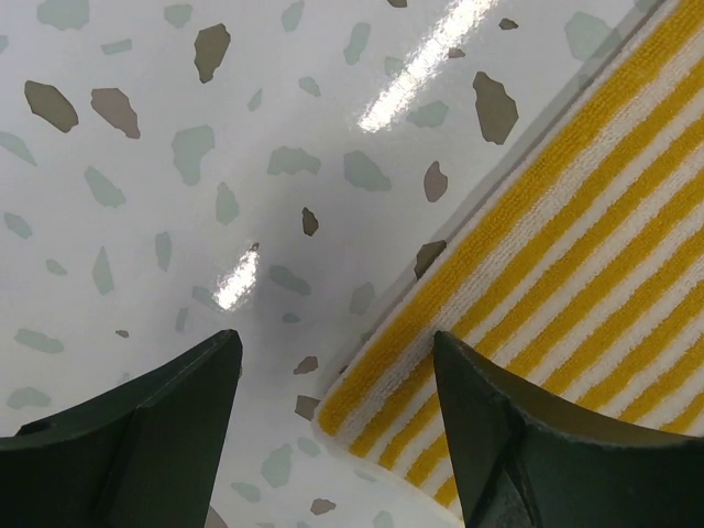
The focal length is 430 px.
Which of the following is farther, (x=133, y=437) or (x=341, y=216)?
(x=341, y=216)

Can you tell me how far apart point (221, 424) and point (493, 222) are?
11.5 centimetres

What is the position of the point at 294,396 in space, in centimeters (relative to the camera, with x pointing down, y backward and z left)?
(5.3, -17.7, 2.7)

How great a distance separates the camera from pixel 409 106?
0.493ft

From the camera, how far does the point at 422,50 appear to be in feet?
0.479

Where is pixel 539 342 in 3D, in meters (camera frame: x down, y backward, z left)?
(0.029, -0.167, -0.070)

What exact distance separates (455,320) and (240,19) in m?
0.131

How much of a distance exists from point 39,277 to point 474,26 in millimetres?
186

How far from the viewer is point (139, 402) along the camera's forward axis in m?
0.084

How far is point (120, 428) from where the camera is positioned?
0.072 metres

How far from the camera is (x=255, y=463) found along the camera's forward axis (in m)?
0.185

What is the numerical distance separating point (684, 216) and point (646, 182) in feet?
0.064

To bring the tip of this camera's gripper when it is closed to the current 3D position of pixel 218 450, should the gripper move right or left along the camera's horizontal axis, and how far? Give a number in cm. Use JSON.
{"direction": "left", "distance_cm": 3.2}

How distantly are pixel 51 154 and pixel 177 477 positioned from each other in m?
0.128

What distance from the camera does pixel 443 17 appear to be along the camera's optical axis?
143mm

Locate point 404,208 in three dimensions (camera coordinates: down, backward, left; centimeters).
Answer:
(-2.2, -15.9, -1.7)

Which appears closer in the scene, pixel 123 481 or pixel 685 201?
pixel 123 481

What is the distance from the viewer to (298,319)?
0.554ft

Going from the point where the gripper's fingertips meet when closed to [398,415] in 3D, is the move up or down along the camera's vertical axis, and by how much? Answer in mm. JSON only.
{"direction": "down", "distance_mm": 35}

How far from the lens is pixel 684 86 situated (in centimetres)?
14.6

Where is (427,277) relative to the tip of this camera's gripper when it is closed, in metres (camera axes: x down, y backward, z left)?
(-0.021, -0.014, -0.034)

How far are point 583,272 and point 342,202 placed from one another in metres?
0.095

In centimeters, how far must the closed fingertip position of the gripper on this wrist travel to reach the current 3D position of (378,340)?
2.4

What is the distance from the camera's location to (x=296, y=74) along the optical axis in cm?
14.8

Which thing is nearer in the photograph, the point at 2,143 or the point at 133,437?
the point at 133,437
